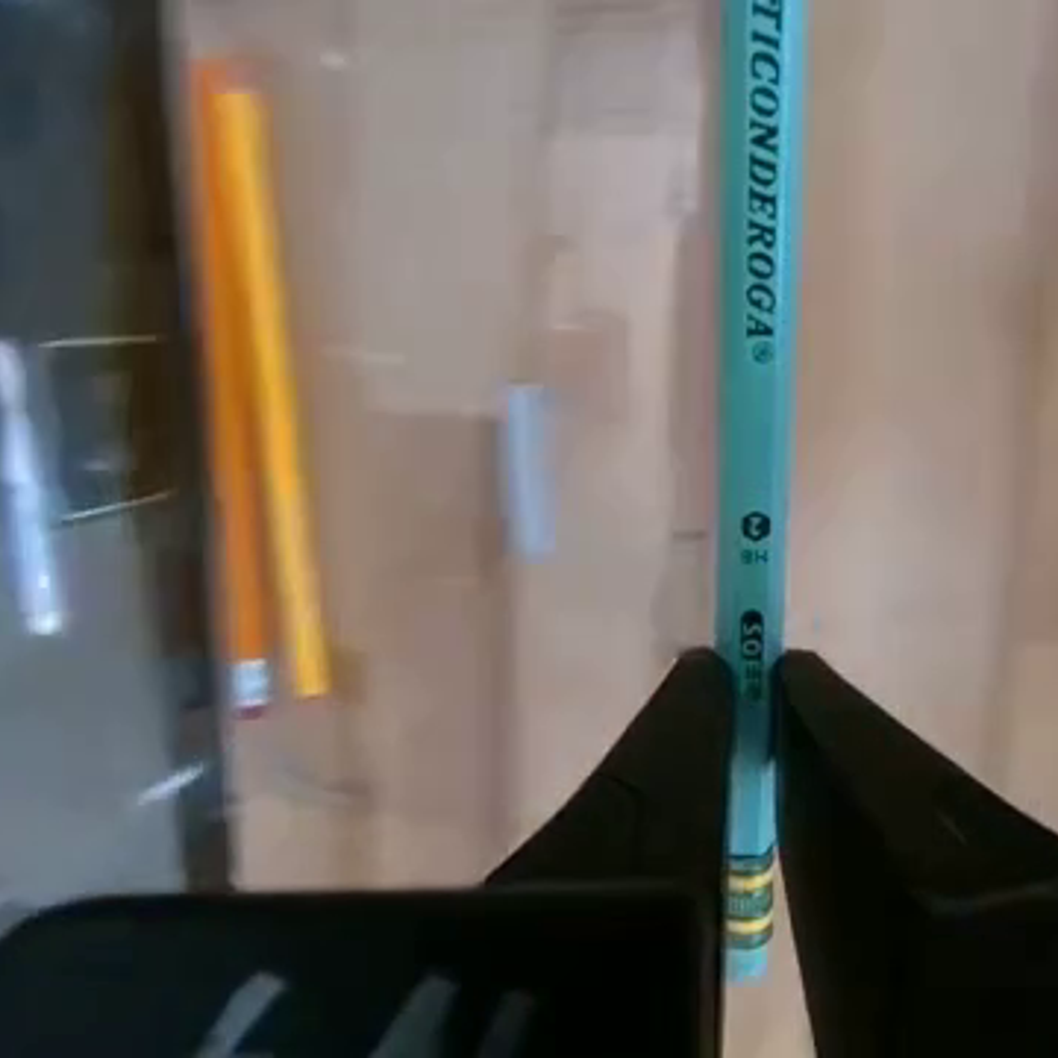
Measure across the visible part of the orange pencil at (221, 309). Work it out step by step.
Physical span ≈ 18.4 cm
Endpoints: (204, 60), (249, 714)
Apparent span = √((249 − 204)² + (714 − 60)²) = 656 px
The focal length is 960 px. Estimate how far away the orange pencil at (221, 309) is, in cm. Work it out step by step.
Distance = focal length × physical span / apparent span = 960 × 18.4 / 656 = 26.9 cm
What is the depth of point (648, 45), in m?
0.223
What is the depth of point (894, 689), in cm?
24.8
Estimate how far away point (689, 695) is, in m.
0.092
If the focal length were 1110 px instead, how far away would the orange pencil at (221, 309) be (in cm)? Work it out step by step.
Distance = focal length × physical span / apparent span = 1110 × 18.4 / 656 = 31.1 cm
